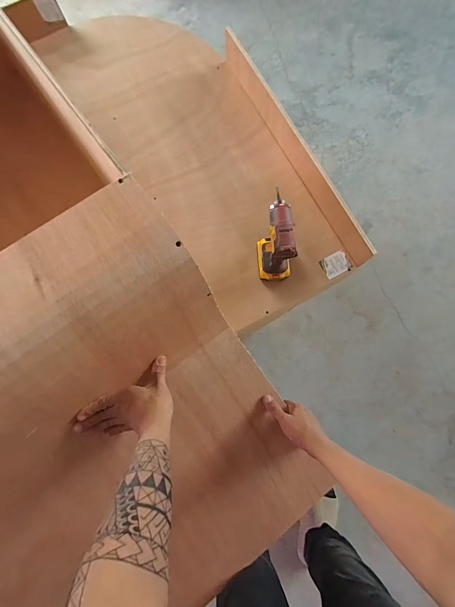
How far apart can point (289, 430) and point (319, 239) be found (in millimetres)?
540

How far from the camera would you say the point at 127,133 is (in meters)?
0.933

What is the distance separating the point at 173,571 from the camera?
592mm

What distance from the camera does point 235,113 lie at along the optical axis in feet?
3.094

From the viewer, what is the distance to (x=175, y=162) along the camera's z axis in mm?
936

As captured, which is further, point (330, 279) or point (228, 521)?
point (330, 279)

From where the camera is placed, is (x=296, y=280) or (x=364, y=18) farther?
(x=364, y=18)

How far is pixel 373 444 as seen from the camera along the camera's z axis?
1.138m

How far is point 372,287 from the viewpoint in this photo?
123.6 cm

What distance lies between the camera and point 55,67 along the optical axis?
0.994 meters

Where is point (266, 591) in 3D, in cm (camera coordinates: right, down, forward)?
(7.6, 57.3, 61.1)

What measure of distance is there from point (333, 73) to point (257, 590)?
1911mm

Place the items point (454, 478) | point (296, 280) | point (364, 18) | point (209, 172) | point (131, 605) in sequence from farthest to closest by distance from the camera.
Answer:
point (364, 18)
point (454, 478)
point (209, 172)
point (296, 280)
point (131, 605)

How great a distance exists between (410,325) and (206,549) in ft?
3.497

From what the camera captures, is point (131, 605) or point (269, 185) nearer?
point (131, 605)

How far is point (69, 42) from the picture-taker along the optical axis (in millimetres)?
1001

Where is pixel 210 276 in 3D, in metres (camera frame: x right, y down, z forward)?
(-0.051, -0.080, 0.888)

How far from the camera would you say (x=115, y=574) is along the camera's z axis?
11.29 inches

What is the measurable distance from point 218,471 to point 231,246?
0.571m

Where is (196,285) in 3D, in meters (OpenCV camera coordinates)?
(-0.051, -0.029, 0.501)

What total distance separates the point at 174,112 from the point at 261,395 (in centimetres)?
89.3

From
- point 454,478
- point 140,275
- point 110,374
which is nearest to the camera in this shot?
point 140,275

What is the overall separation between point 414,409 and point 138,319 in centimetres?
116.5
